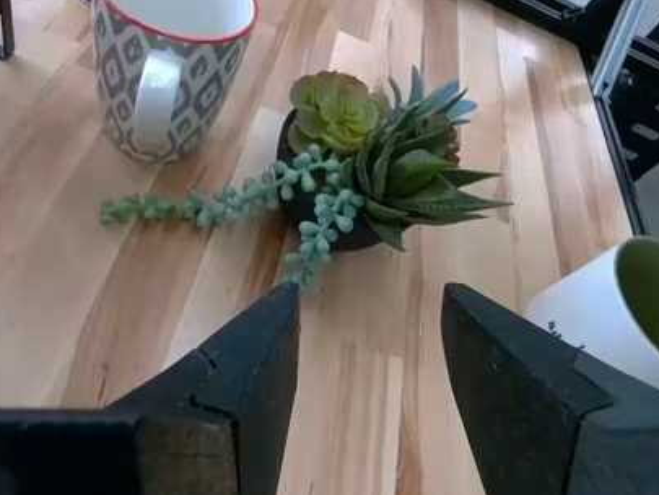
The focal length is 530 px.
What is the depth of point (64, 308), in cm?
26.1
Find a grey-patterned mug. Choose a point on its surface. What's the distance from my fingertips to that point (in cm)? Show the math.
Where the fingertips would meet: pixel (379, 309), depth ≈ 11.0 cm
Grey-patterned mug: pixel (173, 2), depth ≈ 30.7 cm
Ahead = object depth − fingertip depth = 30.7 − 11.0 = 19.7 cm
Right of the fingertips ≈ -10.2 cm
Down from the fingertips ≈ -14.5 cm
Total distance = √(ahead² + right² + down²) = √(19.7² + (-10.2)² + (-14.5)²) = 26.5 cm
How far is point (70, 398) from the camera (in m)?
0.239
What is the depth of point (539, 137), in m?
0.522
